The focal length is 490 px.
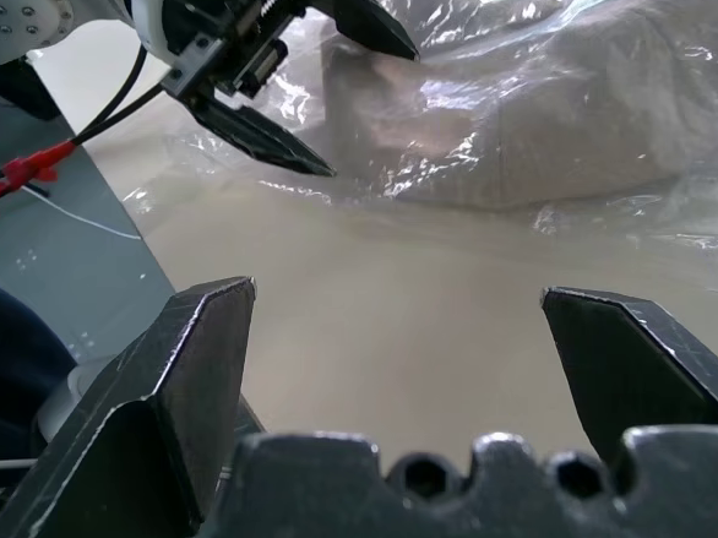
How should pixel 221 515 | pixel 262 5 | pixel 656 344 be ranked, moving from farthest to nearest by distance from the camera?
pixel 262 5
pixel 656 344
pixel 221 515

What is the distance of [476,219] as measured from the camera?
8.61 inches

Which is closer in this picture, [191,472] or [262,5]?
[191,472]

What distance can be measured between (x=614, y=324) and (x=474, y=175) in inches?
5.76

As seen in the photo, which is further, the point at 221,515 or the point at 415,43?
the point at 415,43

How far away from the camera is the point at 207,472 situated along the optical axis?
6.9cm

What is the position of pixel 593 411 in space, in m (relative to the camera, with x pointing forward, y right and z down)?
(0.083, 0.041, 0.025)

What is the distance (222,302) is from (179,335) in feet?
0.05

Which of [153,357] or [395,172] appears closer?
[153,357]

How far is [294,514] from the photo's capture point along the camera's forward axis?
4.5 cm

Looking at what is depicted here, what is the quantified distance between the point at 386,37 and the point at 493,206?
0.319 ft

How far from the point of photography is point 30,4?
9.22 inches

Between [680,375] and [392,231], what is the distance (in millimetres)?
175

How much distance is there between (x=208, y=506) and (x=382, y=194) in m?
0.19

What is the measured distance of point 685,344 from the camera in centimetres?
6.5

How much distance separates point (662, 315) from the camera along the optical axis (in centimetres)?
7.2

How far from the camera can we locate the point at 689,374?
0.199 feet

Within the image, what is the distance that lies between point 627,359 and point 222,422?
0.06m

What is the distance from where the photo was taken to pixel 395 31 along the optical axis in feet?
0.75

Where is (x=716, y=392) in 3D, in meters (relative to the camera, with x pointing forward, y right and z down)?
(0.058, 0.044, 0.015)

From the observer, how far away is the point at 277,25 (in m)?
0.23

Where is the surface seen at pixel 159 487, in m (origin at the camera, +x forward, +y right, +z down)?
(0.062, -0.026, 0.028)

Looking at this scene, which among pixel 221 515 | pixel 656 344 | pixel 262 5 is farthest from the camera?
pixel 262 5
